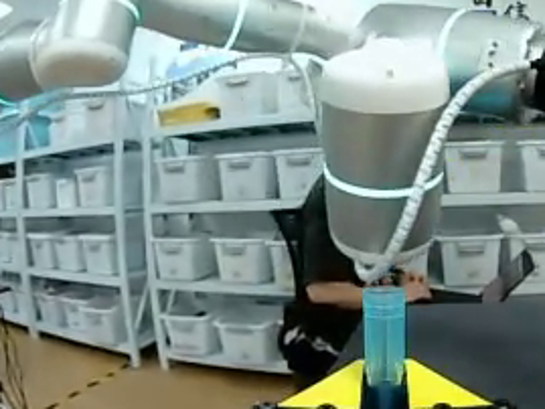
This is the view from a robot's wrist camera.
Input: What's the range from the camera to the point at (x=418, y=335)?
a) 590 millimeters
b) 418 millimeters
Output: a
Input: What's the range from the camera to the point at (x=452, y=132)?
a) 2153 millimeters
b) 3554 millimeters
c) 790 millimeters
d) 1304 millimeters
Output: a
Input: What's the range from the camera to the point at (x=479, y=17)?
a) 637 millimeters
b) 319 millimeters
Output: b
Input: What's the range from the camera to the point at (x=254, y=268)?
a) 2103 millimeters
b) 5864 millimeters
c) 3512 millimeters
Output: a
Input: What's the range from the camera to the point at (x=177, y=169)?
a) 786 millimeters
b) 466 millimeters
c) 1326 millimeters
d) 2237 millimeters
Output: d
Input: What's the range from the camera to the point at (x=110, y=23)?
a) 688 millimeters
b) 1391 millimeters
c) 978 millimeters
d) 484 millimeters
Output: d
